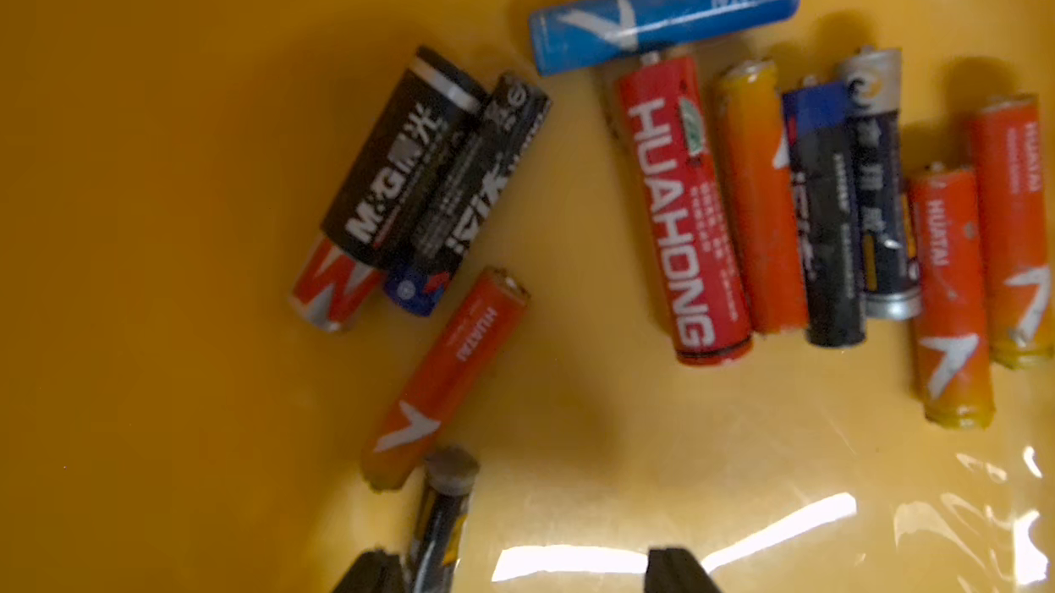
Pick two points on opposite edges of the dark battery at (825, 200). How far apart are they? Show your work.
Actual size ≈ 4.1 cm
Opposite edges: (812, 78), (842, 347)
Size in pixels = √((842 − 812)² + (347 − 78)²) = 271 px
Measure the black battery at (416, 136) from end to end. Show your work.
Actual size ≈ 3.3 cm
Opposite edges: (348, 255), (457, 67)
Size in pixels = √((457 − 348)² + (255 − 67)²) = 217 px
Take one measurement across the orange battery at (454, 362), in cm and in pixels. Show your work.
Actual size ≈ 4.3 cm
Opposite edges: (370, 486), (513, 278)
Size in pixels = √((513 − 370)² + (486 − 278)²) = 252 px
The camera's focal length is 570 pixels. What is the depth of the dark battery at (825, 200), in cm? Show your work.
Distance = focal length × actual size / size in pixels = 570 × 4.1 / 271 = 8.6 cm
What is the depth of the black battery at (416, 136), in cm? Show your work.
Distance = focal length × actual size / size in pixels = 570 × 3.3 / 217 = 8.7 cm
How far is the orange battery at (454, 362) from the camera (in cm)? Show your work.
Distance = focal length × actual size / size in pixels = 570 × 4.3 / 252 = 9.7 cm
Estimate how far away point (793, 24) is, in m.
0.09
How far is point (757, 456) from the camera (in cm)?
10.5
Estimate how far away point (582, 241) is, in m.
0.10
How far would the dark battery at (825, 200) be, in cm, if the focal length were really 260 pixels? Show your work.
Distance = focal length × actual size / size in pixels = 260 × 4.1 / 271 = 3.9 cm
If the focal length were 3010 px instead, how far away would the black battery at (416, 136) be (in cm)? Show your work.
Distance = focal length × actual size / size in pixels = 3010 × 3.3 / 217 = 45.8 cm
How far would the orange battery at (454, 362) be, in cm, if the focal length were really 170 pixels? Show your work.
Distance = focal length × actual size / size in pixels = 170 × 4.3 / 252 = 2.9 cm
